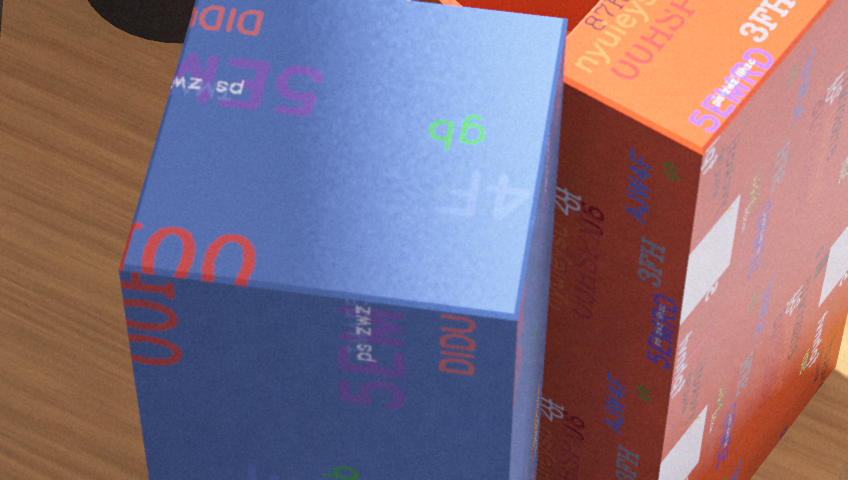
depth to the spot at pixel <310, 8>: 47 centimeters
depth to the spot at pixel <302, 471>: 47 centimeters
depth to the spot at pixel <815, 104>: 52 centimeters
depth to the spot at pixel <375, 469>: 47 centimeters
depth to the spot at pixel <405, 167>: 45 centimeters
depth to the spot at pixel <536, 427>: 56 centimeters
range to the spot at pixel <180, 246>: 44 centimeters
